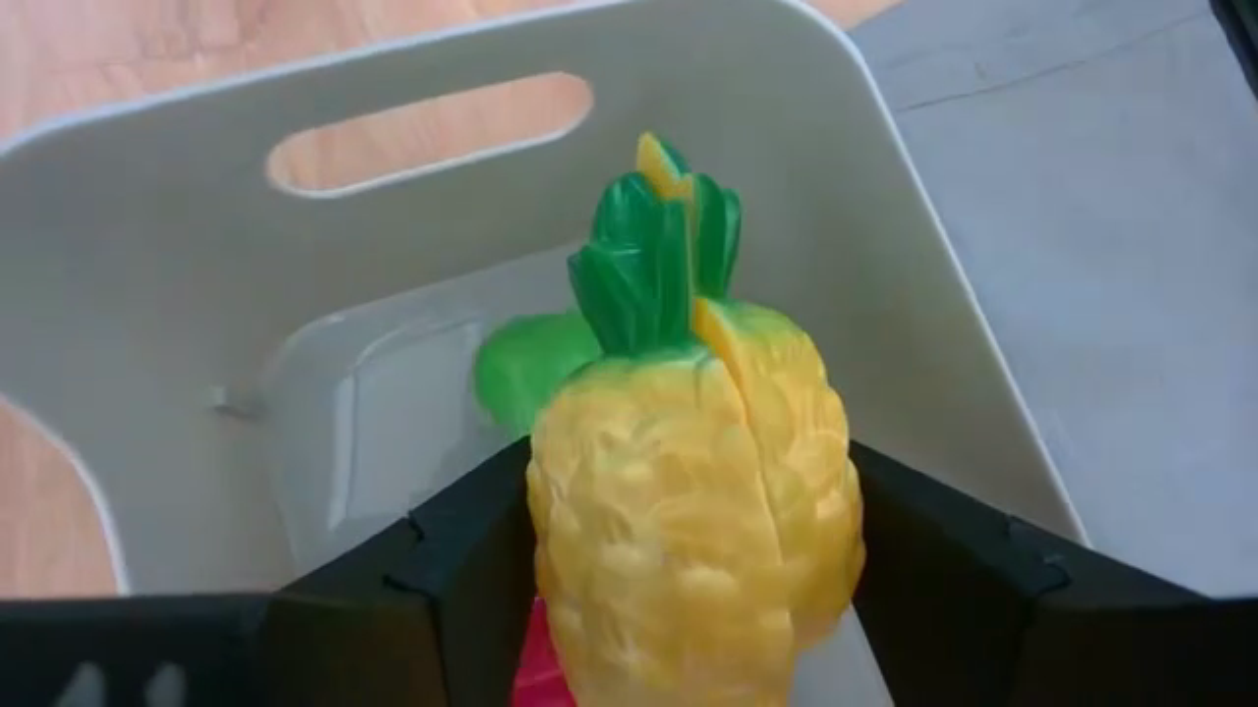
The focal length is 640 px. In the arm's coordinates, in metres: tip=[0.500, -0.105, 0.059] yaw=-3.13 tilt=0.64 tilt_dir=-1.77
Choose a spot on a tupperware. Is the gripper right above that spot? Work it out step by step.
Tupperware: at (924, 336)
Where the gripper would land: (693, 471)
Gap right in the picture ≈ 0.042 m
Gap up in the picture ≈ 0.024 m
Picture right, in the arm's axes = (cos(yaw), sin(yaw)) = (cos(-3.13), sin(-3.13)) = (-1.000, -0.012)
Picture up, in the arm's axes = (-sin(yaw), cos(yaw)) = (0.012, -1.000)
Move = gap right × picture right + gap up × picture up = 0.042 × (-1.000, -0.012) + 0.024 × (0.012, -1.000) = (-0.042, -0.025) m
New position = tip + move = (0.500, -0.105) + (-0.042, -0.025) = (0.458, -0.130) m
Distance to move = √((-0.042)² + (-0.025)²) = 0.049 m
Lined up (within 0.02 m)? 0.049 ≥ 0.02, so no
